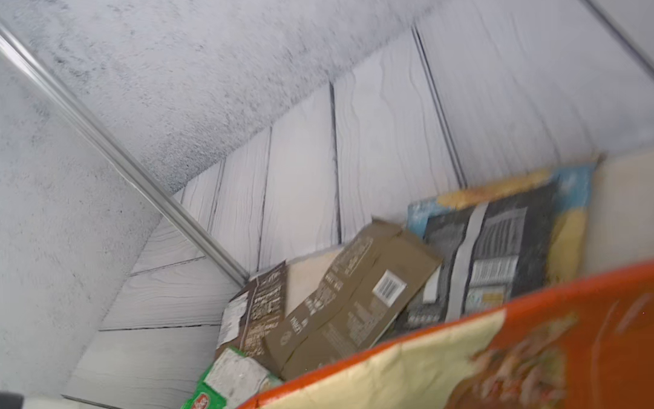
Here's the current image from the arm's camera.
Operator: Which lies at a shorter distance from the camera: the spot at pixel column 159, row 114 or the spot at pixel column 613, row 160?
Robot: the spot at pixel column 613, row 160
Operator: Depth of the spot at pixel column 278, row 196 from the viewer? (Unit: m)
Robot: 0.780 m
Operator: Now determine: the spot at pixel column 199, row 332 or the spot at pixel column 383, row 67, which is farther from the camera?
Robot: the spot at pixel column 199, row 332
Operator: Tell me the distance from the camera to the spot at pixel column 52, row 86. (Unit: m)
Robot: 0.693 m
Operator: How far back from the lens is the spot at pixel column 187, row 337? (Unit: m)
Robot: 0.778 m
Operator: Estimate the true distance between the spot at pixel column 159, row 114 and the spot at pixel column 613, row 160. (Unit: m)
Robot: 0.641 m
